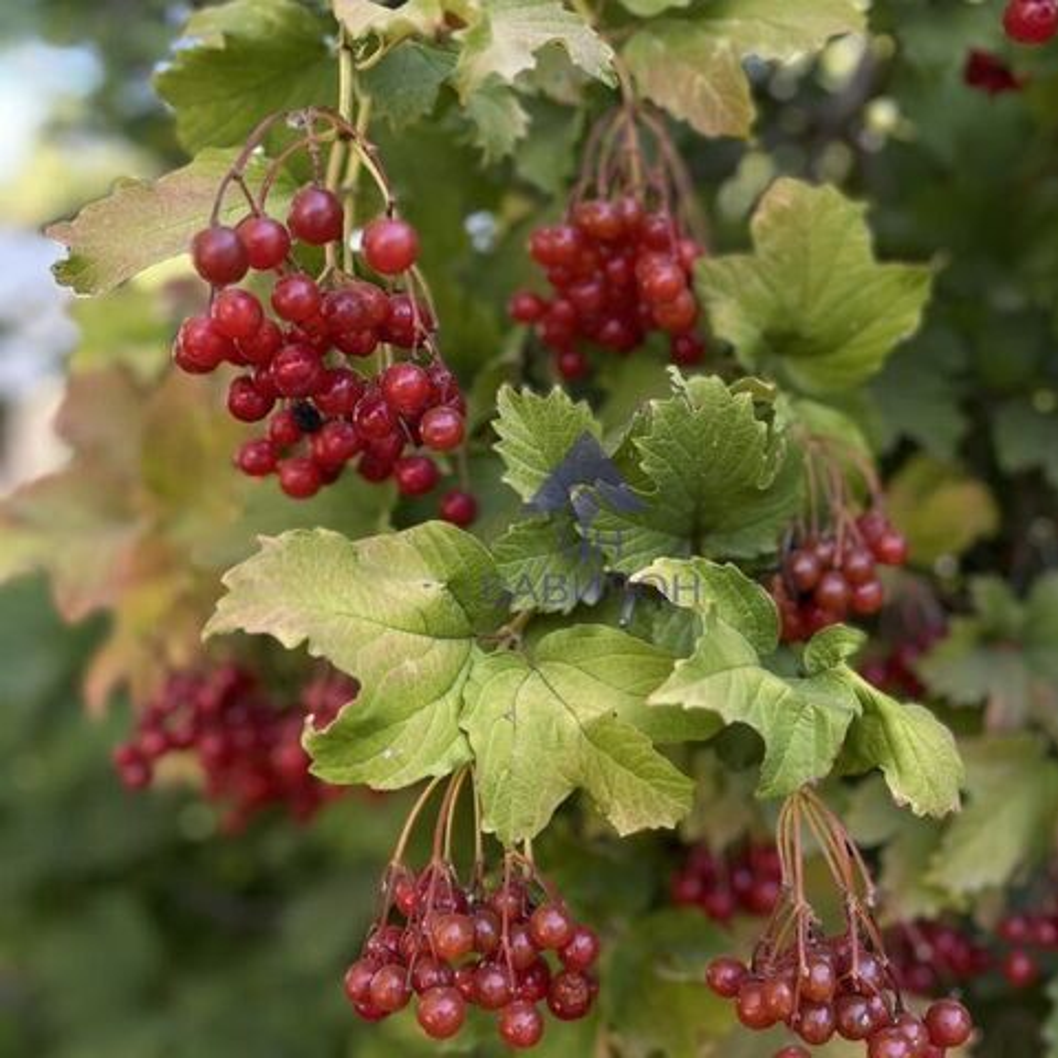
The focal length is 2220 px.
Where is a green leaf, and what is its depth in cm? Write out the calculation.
Position in the image: (375, 638)
Edge pixels: (305, 530), (457, 765)
Apparent size = sqrt((457 - 305)^2 + (765 - 530)^2) = 280 px
True size: about 4.6 cm
Distance from the camera = focal length * true size / apparent size = 2220 * 4.6 / 280 = 36.5 cm
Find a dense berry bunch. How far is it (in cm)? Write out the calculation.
Position in the image: (325, 347)
Edge pixels: (236, 170), (461, 523)
Apparent size = sqrt((461 - 236)^2 + (523 - 170)^2) = 419 px
True size: about 7.1 cm
Distance from the camera = focal length * true size / apparent size = 2220 * 7.1 / 419 = 37.6 cm
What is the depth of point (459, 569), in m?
0.374
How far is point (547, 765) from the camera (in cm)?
36.3
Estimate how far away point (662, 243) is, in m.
0.418
